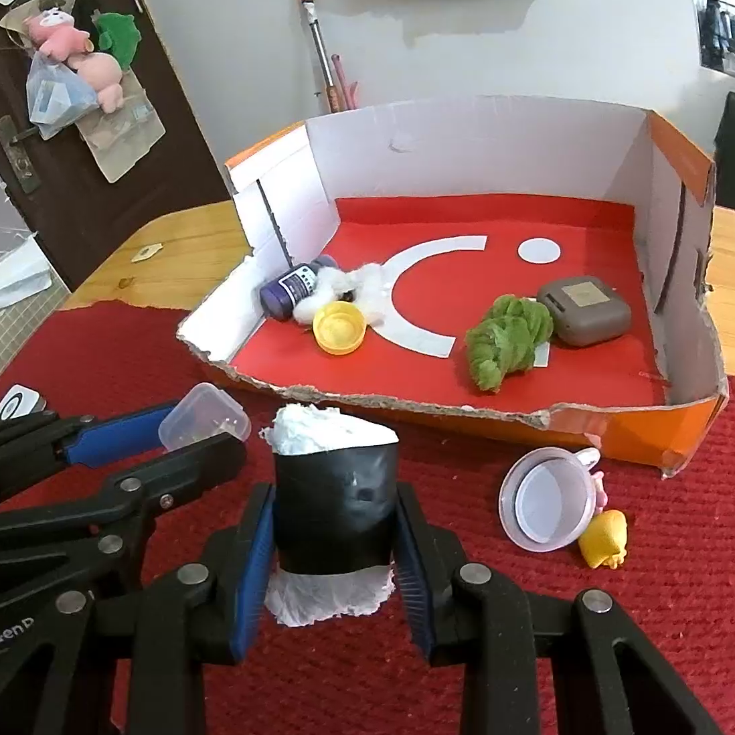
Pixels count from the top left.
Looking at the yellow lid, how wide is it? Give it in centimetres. 3.0 centimeters
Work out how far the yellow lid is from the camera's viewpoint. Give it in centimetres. 23.9 centimeters
